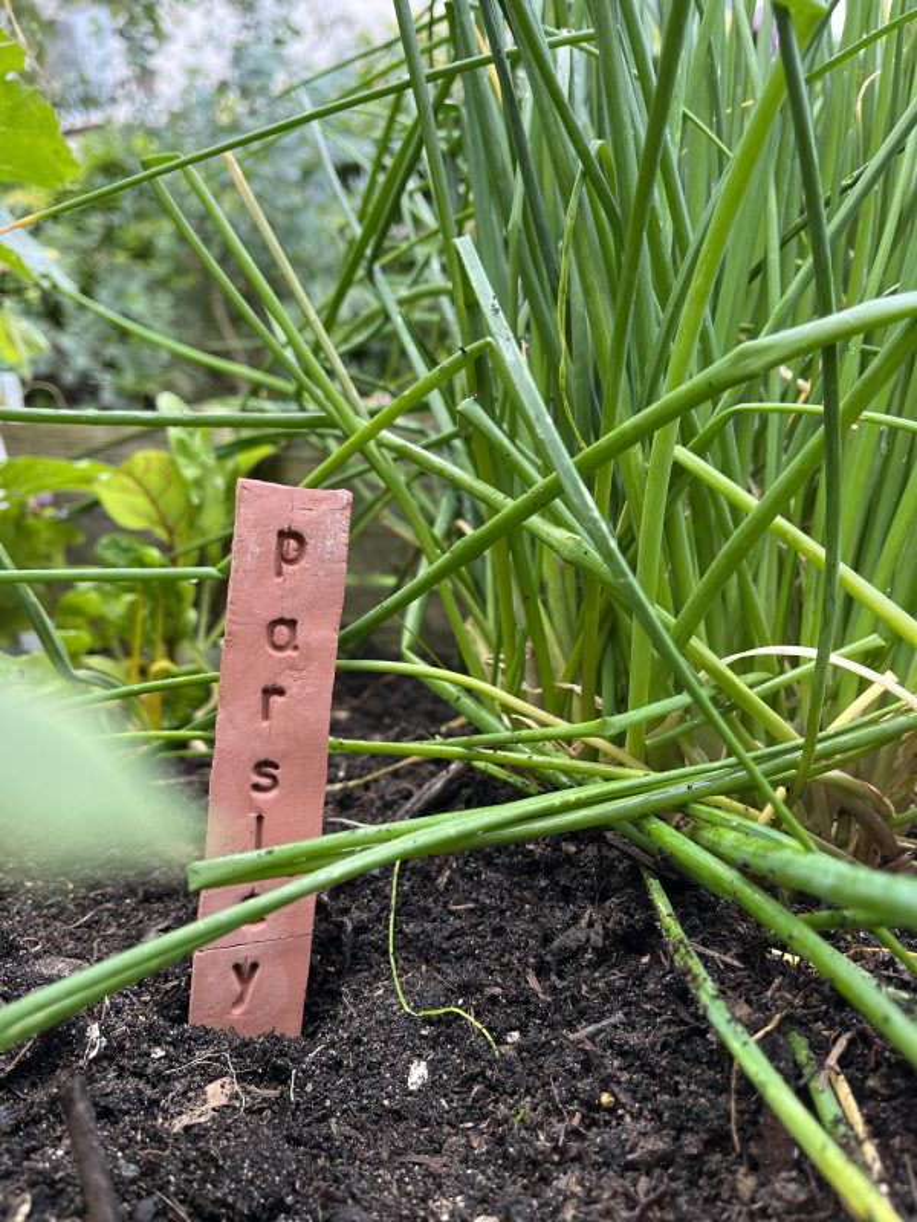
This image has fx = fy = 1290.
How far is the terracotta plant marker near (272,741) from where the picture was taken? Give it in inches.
about 10.2 inches
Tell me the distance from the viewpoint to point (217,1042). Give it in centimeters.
about 25.4 centimeters
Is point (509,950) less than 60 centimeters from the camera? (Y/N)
Y
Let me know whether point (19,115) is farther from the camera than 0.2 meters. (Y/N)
Y
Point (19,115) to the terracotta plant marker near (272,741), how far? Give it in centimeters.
about 18.0 centimeters
